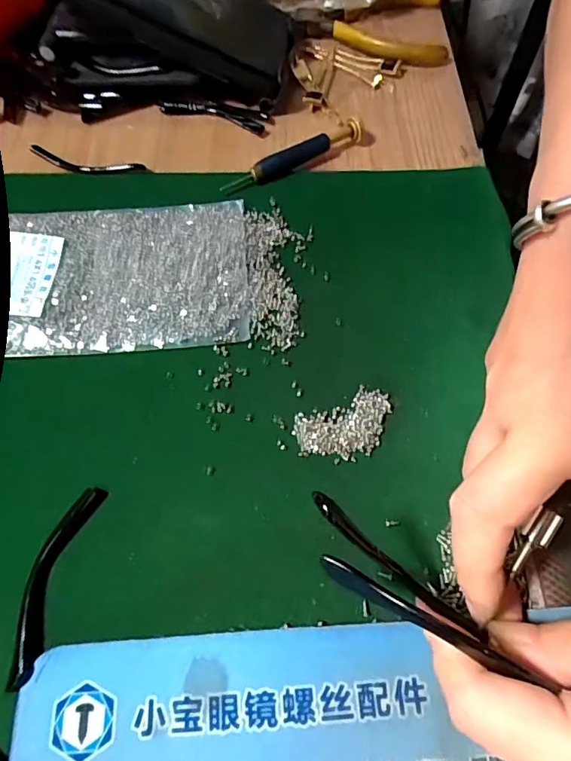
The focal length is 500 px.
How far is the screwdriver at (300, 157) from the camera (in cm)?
29.6
